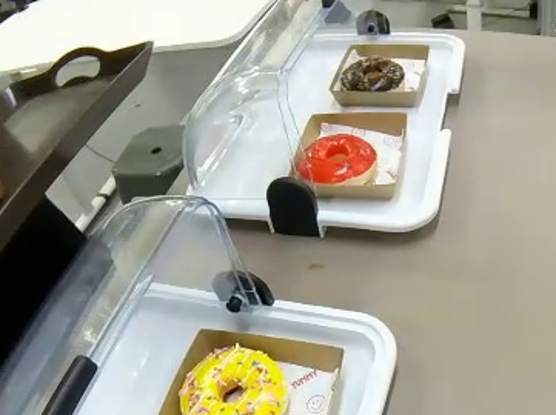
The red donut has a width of 9 cm.
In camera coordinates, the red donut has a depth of 65 cm.
